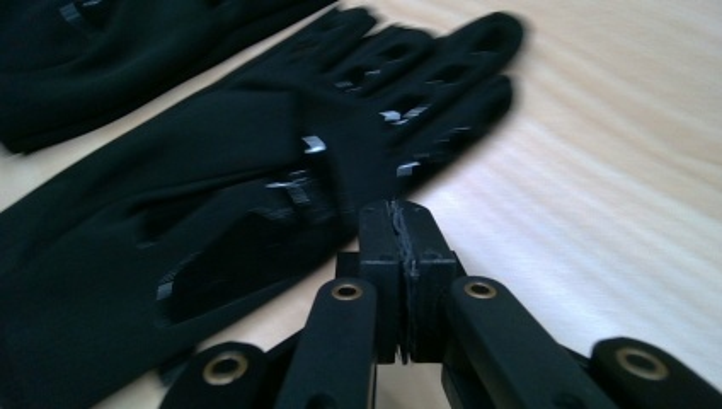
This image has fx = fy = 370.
- Give me the depth of the point at (34, 162). (Unit: cm)
- 16.9 cm
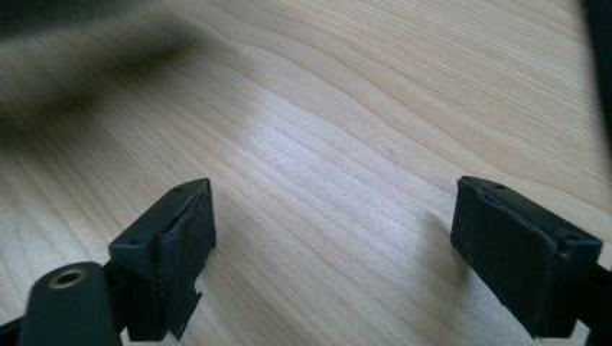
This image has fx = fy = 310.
- Give me the depth of the point at (166, 94). (Unit: cm)
- 13.3 cm
